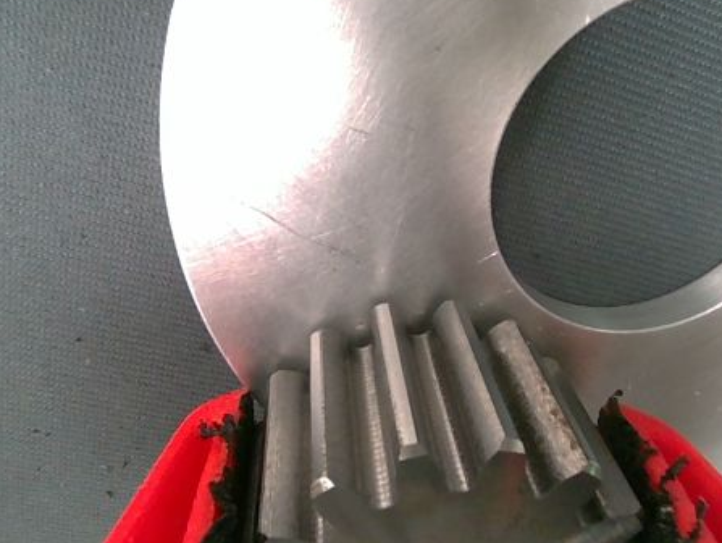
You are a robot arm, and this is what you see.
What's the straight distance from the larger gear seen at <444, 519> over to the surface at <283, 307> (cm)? 3.7 cm
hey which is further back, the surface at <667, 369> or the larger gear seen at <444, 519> The surface at <667, 369>
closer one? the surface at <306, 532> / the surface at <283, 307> The surface at <306, 532>
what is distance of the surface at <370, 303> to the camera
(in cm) 9.1 cm
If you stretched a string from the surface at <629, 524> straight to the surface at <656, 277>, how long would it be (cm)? 4.6 cm
